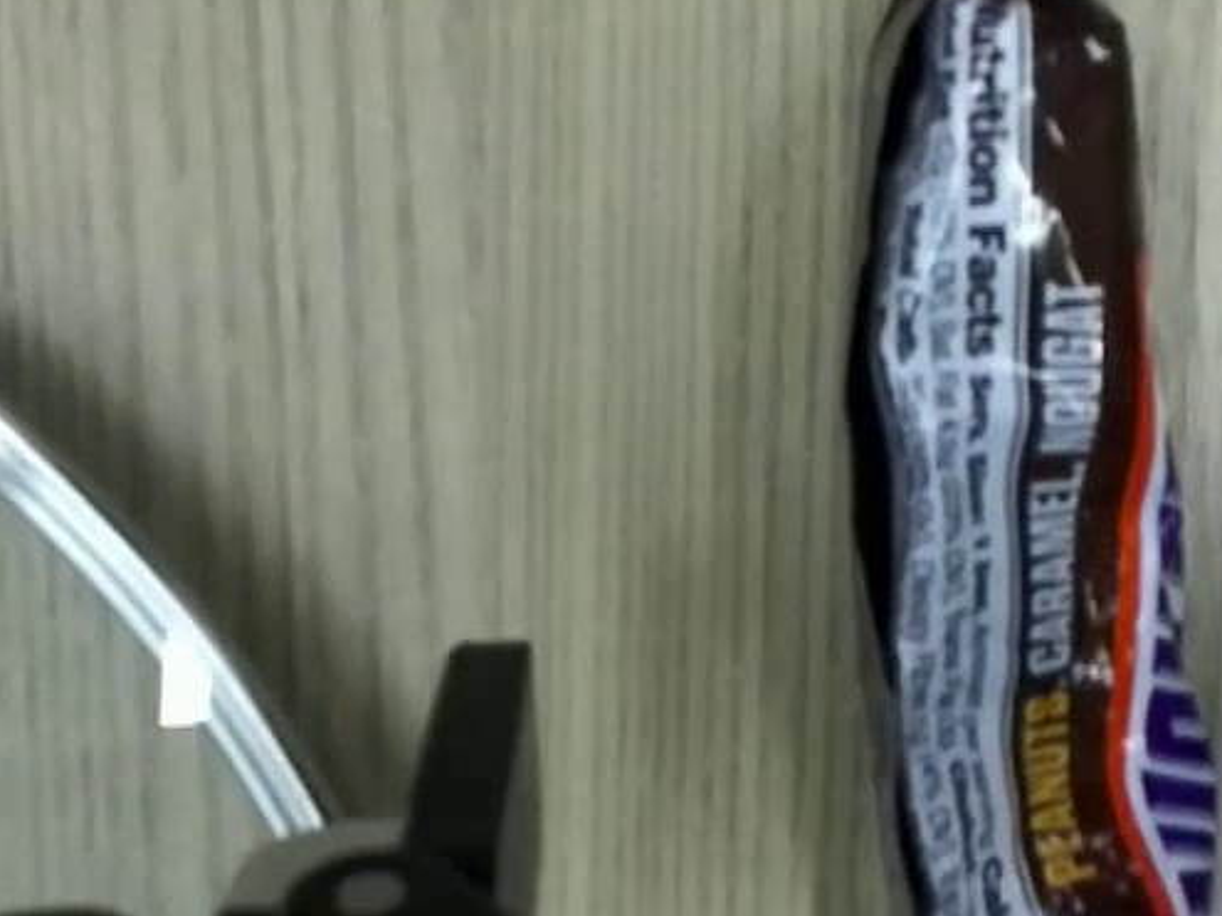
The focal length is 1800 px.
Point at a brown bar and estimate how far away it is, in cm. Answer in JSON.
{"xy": [1038, 495], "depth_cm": 16.8}
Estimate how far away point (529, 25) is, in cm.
18.7
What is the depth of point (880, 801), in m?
0.175
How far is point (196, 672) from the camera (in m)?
0.182
